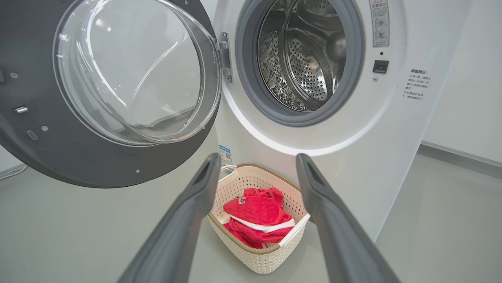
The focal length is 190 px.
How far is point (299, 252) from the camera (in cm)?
53.1
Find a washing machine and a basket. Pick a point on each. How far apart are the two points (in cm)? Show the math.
Washing machine: pixel (316, 73), depth ≈ 42.7 cm
Basket: pixel (250, 176), depth ≈ 63.6 cm
Difference in the image plane ≈ 28.9 cm
Depth difference = 63.6 − 42.7 = 20.9 cm
Total distance = √(difference in the image plane² + depth difference²) = √(28.9² + 20.9²) = 35.7 cm
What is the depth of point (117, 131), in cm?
33.8
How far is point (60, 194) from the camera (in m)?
0.780
